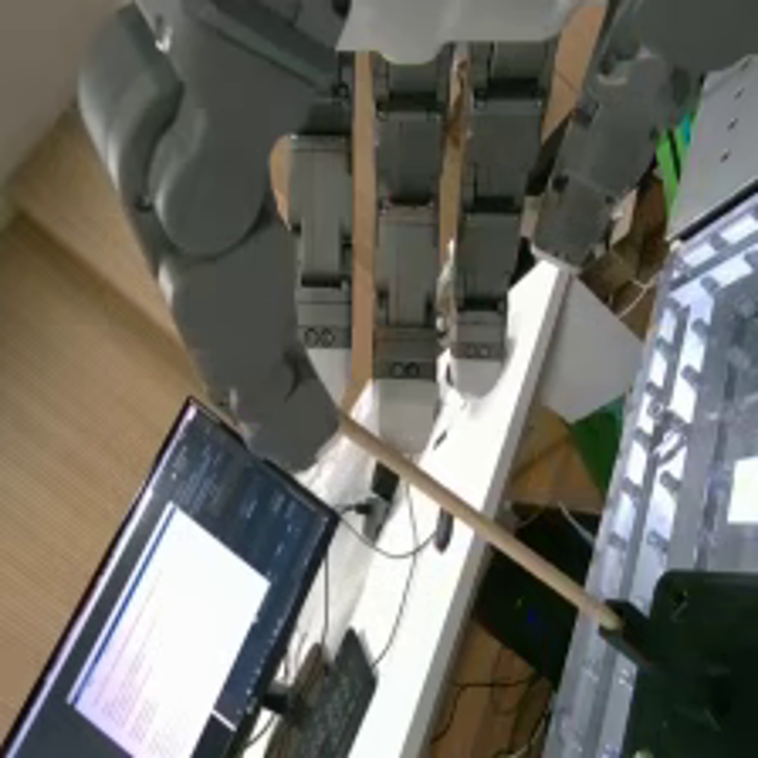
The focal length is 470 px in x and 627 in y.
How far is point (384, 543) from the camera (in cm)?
81.8
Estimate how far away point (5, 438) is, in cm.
219.6
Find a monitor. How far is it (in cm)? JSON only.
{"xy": [174, 644], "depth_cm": 76.8}
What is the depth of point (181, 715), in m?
0.750
